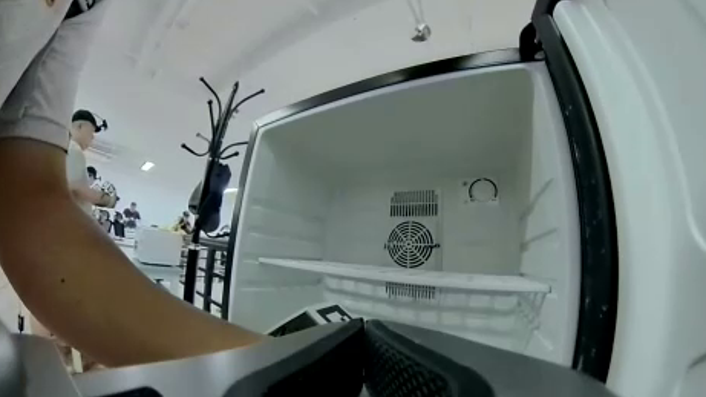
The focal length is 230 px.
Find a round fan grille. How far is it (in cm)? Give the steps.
Position in the image: (412, 244)
Endpoints: (394, 228), (427, 261)
Size in the image = sqrt((427 - 394)**2 + (261 - 228)**2) = 47 px
True size ~ 8.3 cm
Distance = focal length * true size / size in the image = 230 * 8.3 / 47 = 40.6 cm
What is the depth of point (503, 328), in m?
0.305
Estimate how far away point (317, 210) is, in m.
0.478
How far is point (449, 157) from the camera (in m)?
0.381
